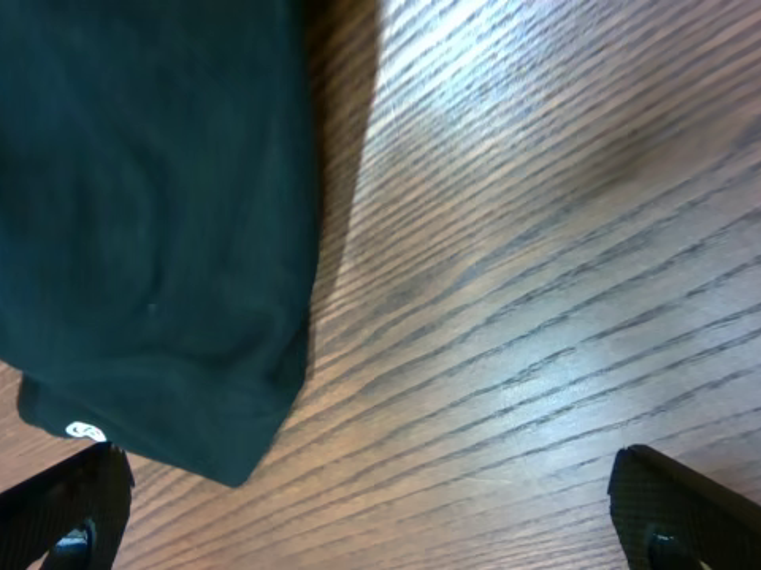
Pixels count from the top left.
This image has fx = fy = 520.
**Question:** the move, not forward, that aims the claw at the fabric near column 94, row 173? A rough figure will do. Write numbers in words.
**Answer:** left by nine centimetres, then up by three centimetres

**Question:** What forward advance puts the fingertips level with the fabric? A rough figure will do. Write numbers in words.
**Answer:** ten centimetres

